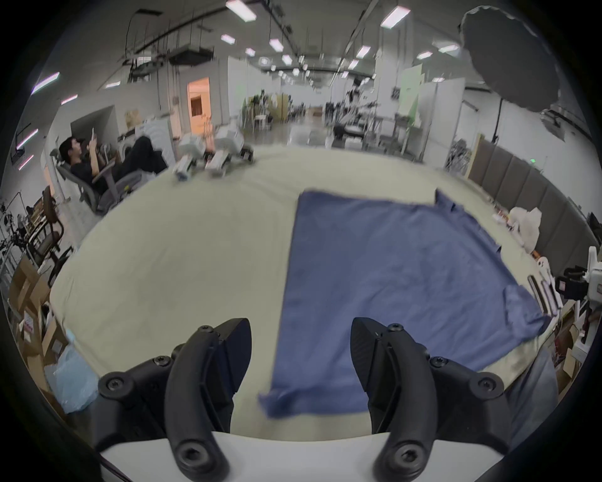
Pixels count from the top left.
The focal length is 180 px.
Input: I need to know if the spot at pixel (295, 126) is closer than 8 m to the camera.
Output: Yes
Input: The spot at pixel (222, 319) or the spot at pixel (354, 387), which one's closer?
Output: The spot at pixel (354, 387)
Input: Pick the farther one: the spot at pixel (365, 248) or the spot at pixel (221, 290).
Output: The spot at pixel (365, 248)
Input: Estimate the distance that separates the spot at pixel (319, 292) and the spot at pixel (295, 126).
Output: 6.051 m
Input: The spot at pixel (192, 244) is it farther from camera than the spot at pixel (319, 292)?
Output: Yes
Input: Can you estimate how far the spot at pixel (365, 248) is from the spot at pixel (222, 319)?
Output: 0.294 m
